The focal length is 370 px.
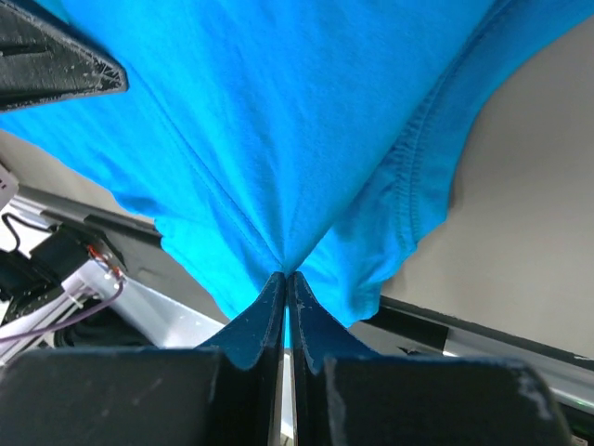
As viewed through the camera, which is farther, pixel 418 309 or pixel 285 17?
pixel 418 309

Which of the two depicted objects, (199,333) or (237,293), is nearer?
(237,293)

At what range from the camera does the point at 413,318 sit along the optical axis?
24.9 centimetres

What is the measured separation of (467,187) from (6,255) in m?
0.566

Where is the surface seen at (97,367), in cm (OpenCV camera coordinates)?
(-1.8, 1.3, 3.3)

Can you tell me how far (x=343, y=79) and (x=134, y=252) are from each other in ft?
1.354

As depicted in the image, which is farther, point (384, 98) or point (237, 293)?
point (237, 293)

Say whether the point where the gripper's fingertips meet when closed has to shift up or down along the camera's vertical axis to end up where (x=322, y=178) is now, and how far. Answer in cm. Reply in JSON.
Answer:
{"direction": "up", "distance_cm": 3.9}

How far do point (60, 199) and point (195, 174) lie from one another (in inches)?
15.94

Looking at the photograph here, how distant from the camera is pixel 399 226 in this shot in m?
0.163

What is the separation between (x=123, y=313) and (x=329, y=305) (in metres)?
0.750

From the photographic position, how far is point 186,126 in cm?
20.0

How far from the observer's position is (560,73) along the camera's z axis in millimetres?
104

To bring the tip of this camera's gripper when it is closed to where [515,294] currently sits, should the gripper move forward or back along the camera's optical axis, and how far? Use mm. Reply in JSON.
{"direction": "forward", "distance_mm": 22}

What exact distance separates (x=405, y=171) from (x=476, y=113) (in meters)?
0.034

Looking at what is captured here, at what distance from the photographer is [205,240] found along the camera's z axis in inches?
12.47

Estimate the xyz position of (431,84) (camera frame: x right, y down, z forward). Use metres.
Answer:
(0.044, -0.046, 0.118)

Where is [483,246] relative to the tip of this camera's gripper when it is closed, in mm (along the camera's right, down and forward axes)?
(88, -11, 14)

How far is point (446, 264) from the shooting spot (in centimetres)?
18.2

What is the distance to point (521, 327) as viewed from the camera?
0.185 metres

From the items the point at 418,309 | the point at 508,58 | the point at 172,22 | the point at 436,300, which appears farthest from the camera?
the point at 418,309

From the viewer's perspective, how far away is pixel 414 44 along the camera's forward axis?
0.363 feet

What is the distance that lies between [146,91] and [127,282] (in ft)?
1.531

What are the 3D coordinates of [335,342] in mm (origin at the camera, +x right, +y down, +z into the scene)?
(8, 25, 78)

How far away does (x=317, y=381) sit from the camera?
0.043 m

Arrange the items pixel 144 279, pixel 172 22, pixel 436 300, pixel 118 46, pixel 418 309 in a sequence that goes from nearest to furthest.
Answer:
pixel 172 22
pixel 118 46
pixel 436 300
pixel 418 309
pixel 144 279

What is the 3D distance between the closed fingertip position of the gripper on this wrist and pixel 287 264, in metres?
0.006
